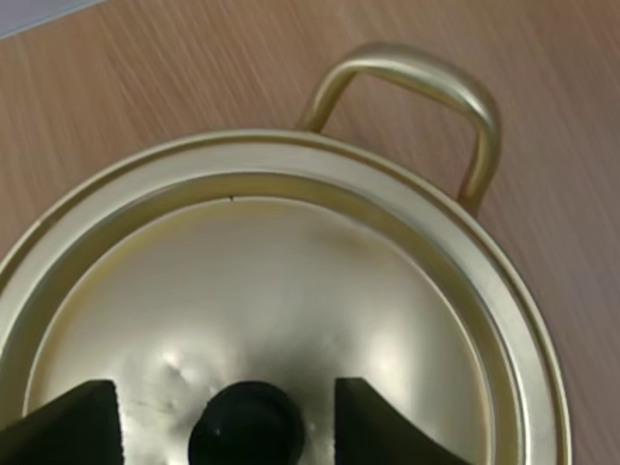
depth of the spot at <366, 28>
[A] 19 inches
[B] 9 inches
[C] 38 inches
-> B
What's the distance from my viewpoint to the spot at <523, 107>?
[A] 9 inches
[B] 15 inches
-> A
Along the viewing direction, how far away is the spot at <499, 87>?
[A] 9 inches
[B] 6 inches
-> A
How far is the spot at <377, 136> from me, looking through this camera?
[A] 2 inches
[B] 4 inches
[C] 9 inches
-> C
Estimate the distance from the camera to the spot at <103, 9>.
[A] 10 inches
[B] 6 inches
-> A
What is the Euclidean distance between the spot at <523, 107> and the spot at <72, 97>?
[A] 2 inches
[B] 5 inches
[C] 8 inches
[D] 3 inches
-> C
